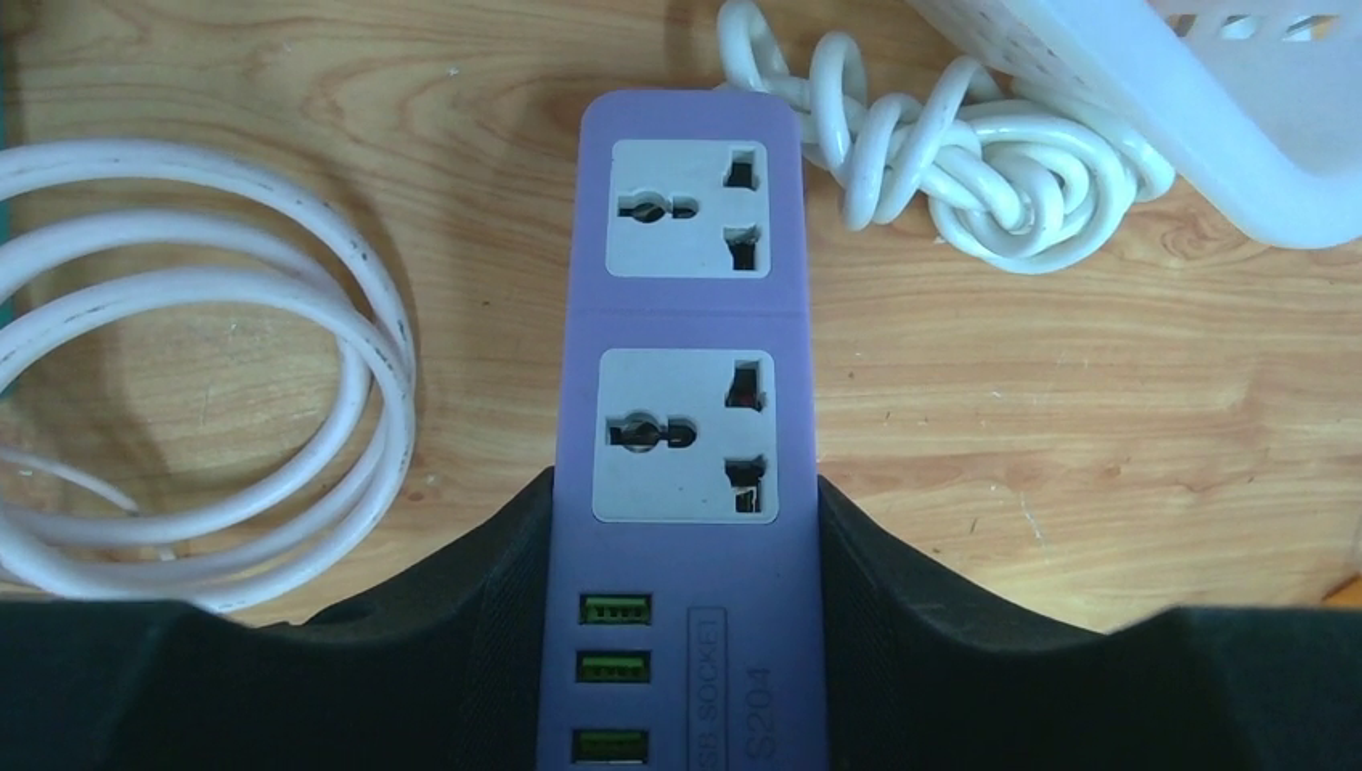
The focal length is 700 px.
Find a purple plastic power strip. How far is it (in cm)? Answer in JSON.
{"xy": [729, 699], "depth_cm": 10.7}
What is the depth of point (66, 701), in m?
0.03
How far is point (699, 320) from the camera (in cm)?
12.7
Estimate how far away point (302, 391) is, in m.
0.18
